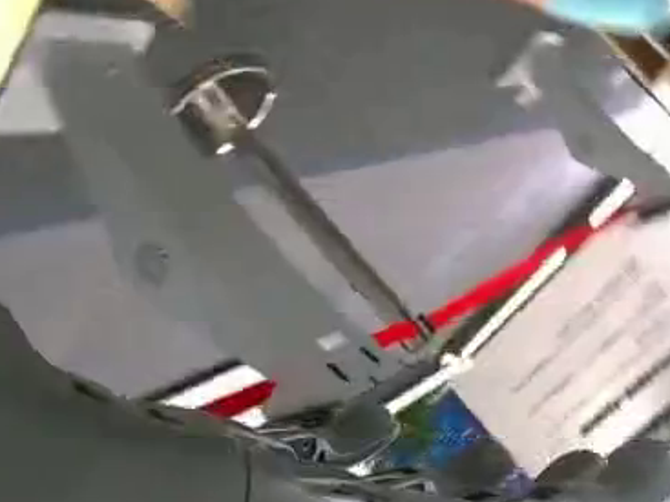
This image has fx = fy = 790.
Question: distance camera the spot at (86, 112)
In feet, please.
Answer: 5.4 feet.

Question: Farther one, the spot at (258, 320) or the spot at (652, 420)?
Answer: Probably the spot at (652, 420).

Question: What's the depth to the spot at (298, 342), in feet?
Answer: Around 4.9 feet.

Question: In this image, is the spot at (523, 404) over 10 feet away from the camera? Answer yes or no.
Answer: Yes.

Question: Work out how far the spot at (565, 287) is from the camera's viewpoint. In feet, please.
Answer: The camera is 23.7 feet from the spot at (565, 287).

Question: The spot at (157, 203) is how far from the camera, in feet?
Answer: 5.2 feet or so.

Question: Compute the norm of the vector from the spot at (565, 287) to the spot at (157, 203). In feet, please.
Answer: 20.3 feet or so.

